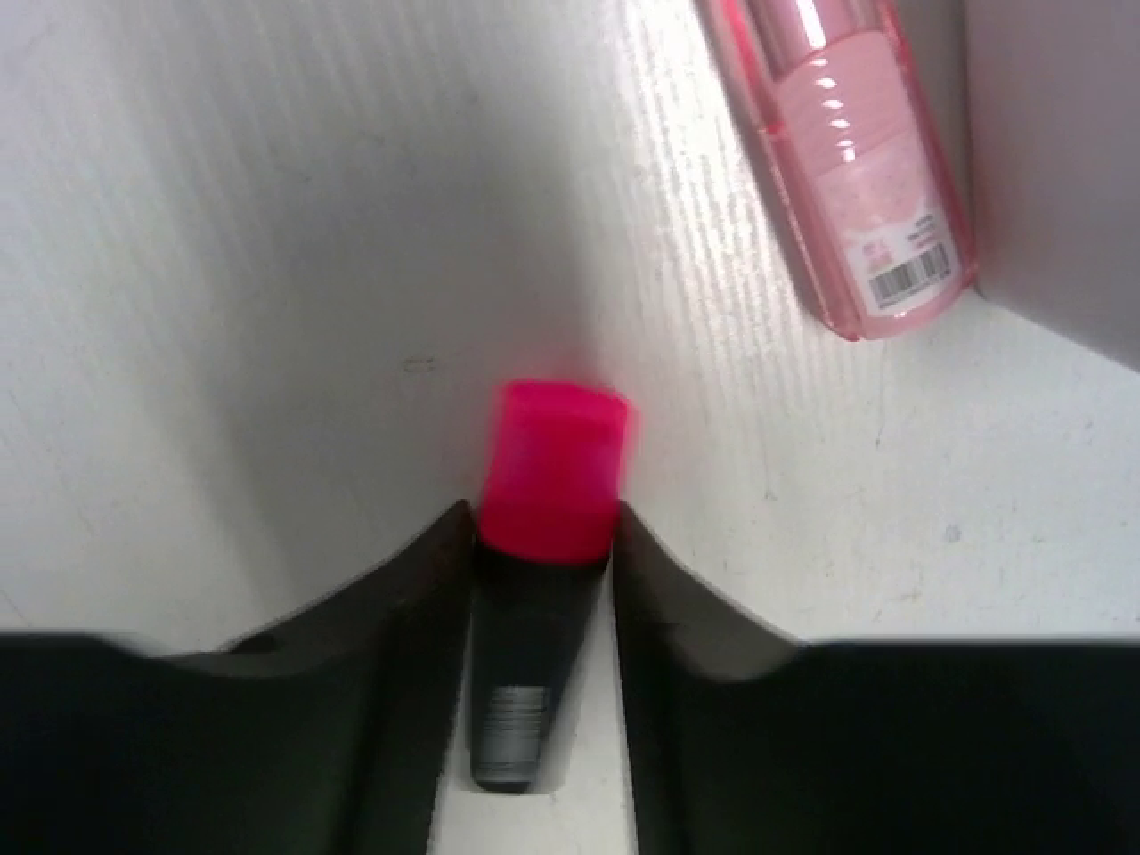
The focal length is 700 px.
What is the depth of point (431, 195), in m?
0.121
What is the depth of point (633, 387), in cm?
13.7
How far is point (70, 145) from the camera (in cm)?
11.6
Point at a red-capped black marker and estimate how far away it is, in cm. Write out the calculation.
Position in the image: (547, 512)
Endpoints: (474, 576), (593, 599)
Apparent span = √((593 - 474)² + (599 - 576)²) = 121 px
Real span ≈ 2.4 cm
Distance = focal length × real span / apparent span = 700 × 2.4 / 121 = 13.9 cm
